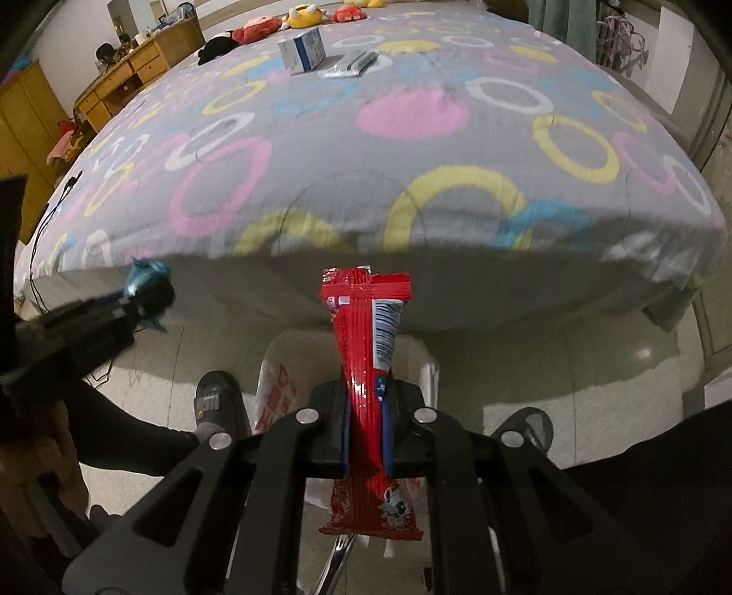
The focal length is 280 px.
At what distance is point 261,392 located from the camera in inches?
13.55

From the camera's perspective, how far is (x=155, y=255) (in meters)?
0.201

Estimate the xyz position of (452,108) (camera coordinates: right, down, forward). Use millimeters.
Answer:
(78, -168, 207)

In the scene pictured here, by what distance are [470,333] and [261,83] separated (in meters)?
0.609

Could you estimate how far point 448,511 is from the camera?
0.136 feet

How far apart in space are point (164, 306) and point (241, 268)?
7.6cm

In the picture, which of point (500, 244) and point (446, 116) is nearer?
point (500, 244)

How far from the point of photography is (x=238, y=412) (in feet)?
1.742

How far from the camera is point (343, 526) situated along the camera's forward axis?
66mm

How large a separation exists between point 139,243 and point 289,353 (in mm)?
259

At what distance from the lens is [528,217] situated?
164 millimetres

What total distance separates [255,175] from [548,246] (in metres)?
0.228

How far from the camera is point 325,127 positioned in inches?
8.28

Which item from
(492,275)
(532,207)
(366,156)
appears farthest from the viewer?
(492,275)

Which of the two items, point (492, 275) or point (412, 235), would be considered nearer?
point (412, 235)

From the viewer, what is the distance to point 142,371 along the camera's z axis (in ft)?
2.025

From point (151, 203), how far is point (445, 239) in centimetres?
27.8

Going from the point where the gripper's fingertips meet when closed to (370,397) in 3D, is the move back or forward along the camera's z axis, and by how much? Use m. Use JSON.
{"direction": "back", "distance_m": 0.039}

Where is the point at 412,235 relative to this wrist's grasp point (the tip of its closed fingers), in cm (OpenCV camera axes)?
(2.9, -7.5, 5.2)

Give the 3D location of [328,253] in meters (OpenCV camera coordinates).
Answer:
(-0.027, -0.029, 0.199)

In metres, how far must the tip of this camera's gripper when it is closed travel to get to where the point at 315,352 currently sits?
0.297

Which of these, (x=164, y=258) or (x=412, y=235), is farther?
(x=164, y=258)

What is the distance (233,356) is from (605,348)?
0.910 meters

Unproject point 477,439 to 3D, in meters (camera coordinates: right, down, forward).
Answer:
(0.031, 0.041, 0.068)

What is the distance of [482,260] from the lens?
192mm

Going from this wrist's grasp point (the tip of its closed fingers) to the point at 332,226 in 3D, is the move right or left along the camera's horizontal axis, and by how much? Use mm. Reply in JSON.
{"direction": "left", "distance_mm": 24}

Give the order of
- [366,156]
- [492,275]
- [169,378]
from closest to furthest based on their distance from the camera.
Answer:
[366,156] < [492,275] < [169,378]
